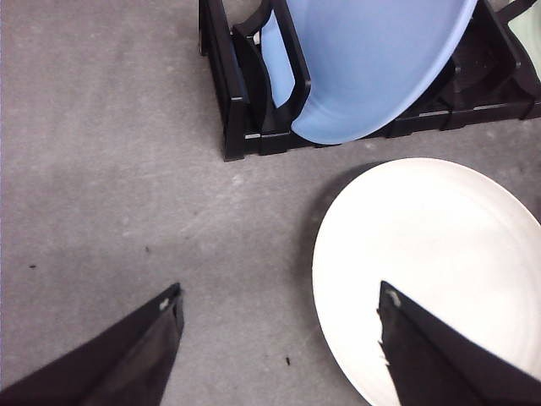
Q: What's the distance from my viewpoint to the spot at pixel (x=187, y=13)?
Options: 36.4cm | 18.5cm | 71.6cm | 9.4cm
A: 36.4cm
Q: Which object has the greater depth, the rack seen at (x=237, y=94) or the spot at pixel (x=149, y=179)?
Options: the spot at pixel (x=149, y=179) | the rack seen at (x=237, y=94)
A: the spot at pixel (x=149, y=179)
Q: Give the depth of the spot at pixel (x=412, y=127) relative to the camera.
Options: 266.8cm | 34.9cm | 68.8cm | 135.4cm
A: 34.9cm
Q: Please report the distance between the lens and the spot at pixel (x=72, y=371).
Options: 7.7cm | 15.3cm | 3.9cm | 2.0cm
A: 7.7cm
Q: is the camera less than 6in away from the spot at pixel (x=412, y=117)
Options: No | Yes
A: No
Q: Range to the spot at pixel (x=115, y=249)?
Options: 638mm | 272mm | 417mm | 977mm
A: 272mm
